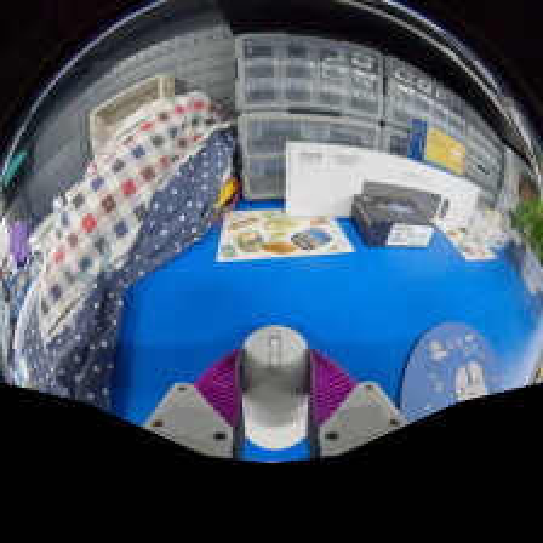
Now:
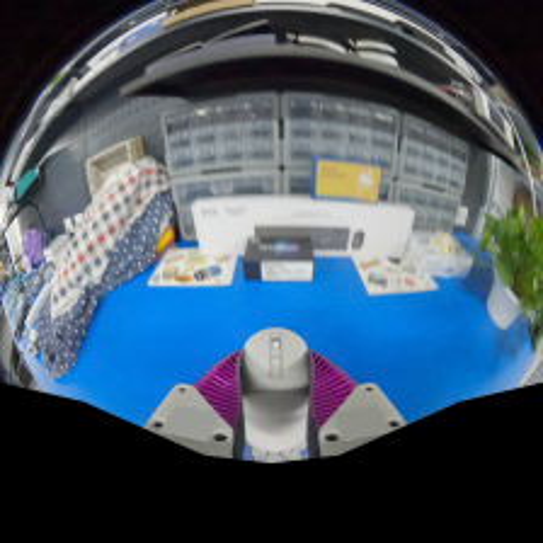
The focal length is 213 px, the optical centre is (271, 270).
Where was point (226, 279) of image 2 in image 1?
[345, 246]
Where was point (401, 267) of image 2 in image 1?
[470, 238]
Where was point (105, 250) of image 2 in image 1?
[136, 208]
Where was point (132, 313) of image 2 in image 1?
[208, 313]
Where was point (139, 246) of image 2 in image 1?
[196, 200]
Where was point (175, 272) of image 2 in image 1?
[258, 240]
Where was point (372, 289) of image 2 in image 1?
[467, 257]
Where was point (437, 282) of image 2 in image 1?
[494, 253]
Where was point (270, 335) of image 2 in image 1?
moved
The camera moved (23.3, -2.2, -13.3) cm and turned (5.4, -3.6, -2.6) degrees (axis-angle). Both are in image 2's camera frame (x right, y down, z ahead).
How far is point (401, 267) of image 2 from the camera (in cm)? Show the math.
Same point in image 1: (470, 238)
Lens distortion: too large to triangulate
Estimated depth ≈ 46.4 cm
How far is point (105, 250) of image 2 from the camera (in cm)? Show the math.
Same point in image 1: (136, 208)
Lens distortion: too large to triangulate
Estimated depth ≈ 38.7 cm
